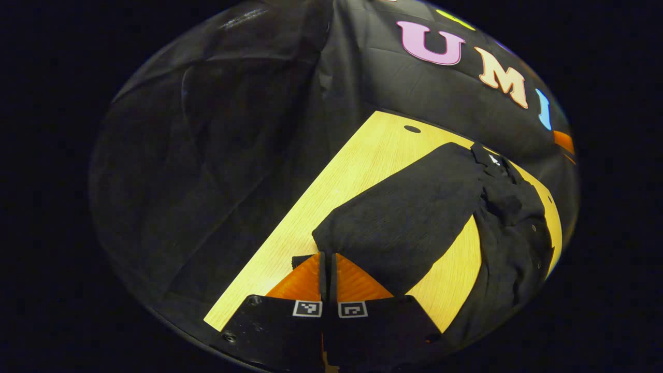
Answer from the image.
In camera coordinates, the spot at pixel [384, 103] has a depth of 64 centimeters.
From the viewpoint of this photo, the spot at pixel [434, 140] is 38 centimeters away.
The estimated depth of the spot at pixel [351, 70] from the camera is 57 centimeters.
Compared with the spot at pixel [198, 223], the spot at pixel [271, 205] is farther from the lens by 28 centimeters.
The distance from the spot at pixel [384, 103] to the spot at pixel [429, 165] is 56 centimeters.
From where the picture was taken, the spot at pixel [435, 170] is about 24 centimeters away.
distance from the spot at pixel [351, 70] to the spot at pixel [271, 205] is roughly 76 centimeters
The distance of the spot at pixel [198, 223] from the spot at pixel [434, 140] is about 67 centimeters.
